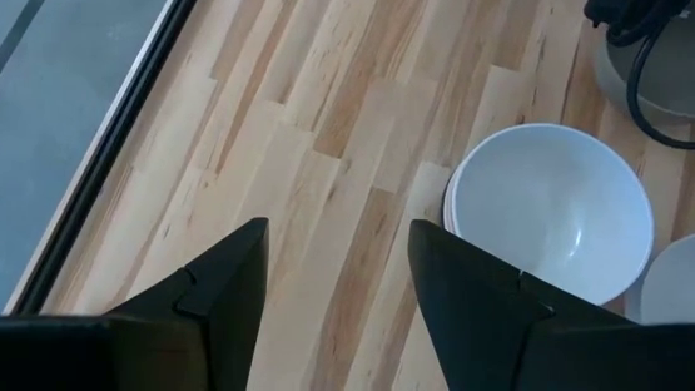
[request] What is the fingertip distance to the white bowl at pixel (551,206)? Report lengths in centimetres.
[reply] ~35.6 centimetres
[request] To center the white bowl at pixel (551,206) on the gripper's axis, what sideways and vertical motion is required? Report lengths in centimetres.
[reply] 22.2 centimetres right, then 11.0 centimetres down
